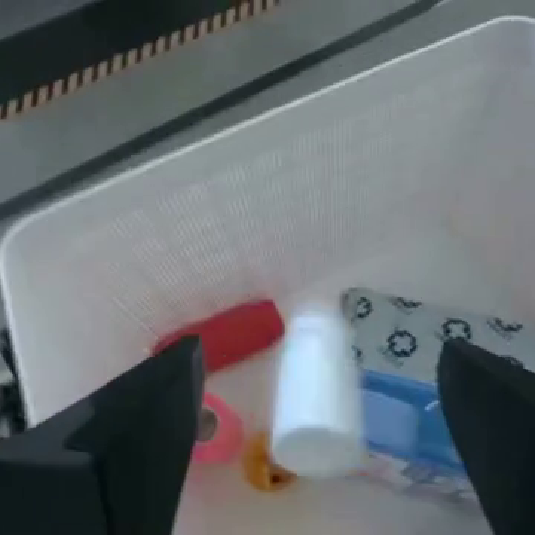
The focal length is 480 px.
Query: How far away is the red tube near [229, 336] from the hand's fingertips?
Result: 12.3 inches
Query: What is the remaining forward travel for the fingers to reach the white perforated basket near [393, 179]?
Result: 12.1 inches
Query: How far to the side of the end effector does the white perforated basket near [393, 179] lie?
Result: 3.3 inches right
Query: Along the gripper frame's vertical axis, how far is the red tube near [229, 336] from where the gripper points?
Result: 5.4 inches down
